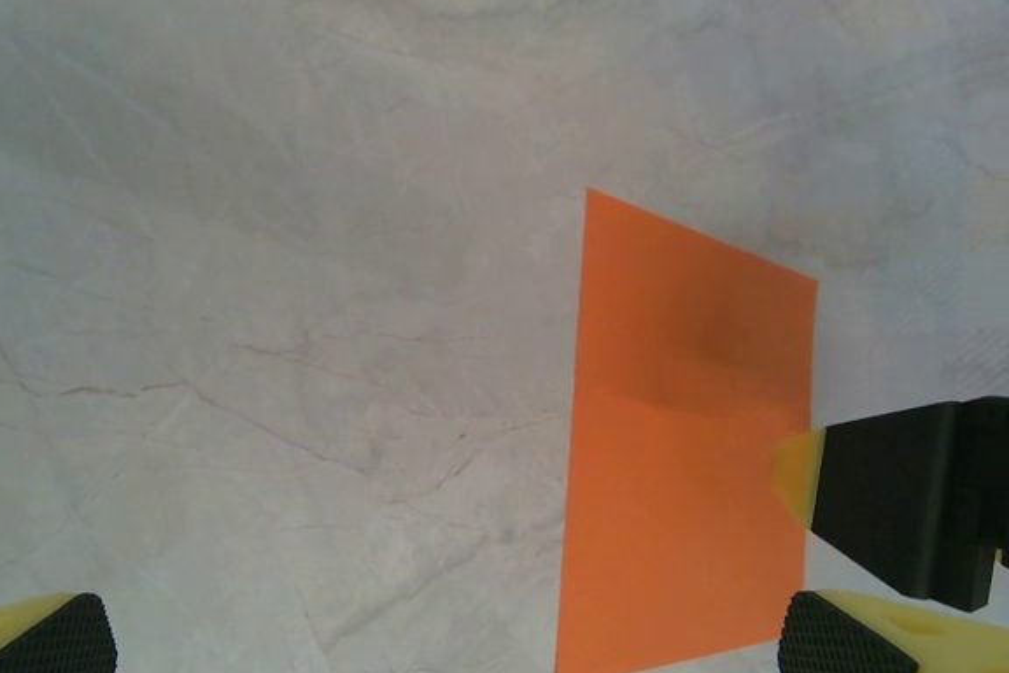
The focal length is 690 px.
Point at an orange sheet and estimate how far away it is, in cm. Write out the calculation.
Pixel: (696, 337)
Opposite edges: (677, 662), (705, 235)
Size in pixels = sqrt((705 - 677)^2 + (662 - 235)^2) = 428 px
Actual size ≈ 19.0 cm
Depth = focal length * actual size / size in pixels = 690 * 19.0 / 428 = 30.6 cm
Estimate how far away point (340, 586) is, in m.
0.200
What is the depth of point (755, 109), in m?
0.346
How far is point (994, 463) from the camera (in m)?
0.200
